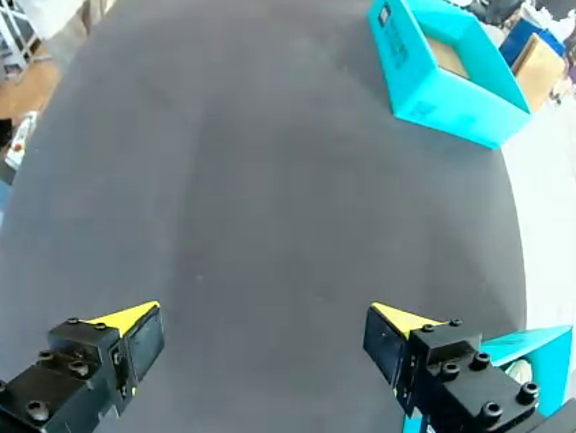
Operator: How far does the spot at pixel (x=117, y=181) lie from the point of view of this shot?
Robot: It's roughly 34.7 cm from the lens.
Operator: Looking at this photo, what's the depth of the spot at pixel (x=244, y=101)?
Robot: Somewhere near 42.8 cm.
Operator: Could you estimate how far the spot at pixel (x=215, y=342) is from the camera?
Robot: About 31.5 cm from the camera.
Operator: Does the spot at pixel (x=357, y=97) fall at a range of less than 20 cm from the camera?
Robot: No
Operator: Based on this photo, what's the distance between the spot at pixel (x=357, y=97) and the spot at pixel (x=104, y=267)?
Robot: Close to 49.2 cm.
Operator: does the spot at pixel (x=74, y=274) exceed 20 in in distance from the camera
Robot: No
